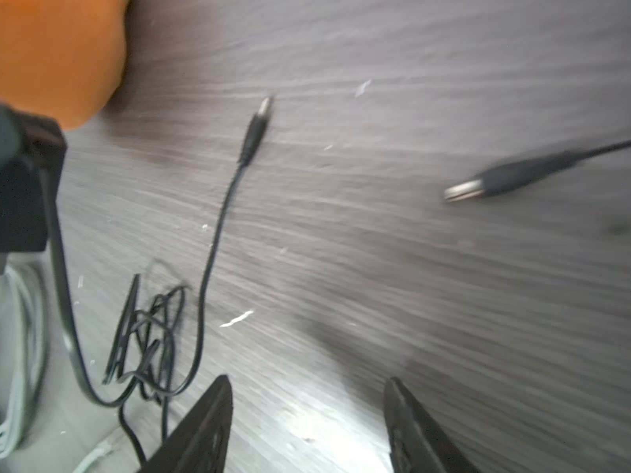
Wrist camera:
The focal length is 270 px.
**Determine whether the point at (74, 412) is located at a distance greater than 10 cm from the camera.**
yes

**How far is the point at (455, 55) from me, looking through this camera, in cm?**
About 10.5 cm.

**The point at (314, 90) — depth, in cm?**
Approximately 13.4 cm.

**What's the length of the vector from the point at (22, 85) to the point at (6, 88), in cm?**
~0.8 cm

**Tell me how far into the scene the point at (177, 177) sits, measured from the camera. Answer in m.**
Estimated at 0.178 m.

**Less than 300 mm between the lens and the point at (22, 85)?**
yes

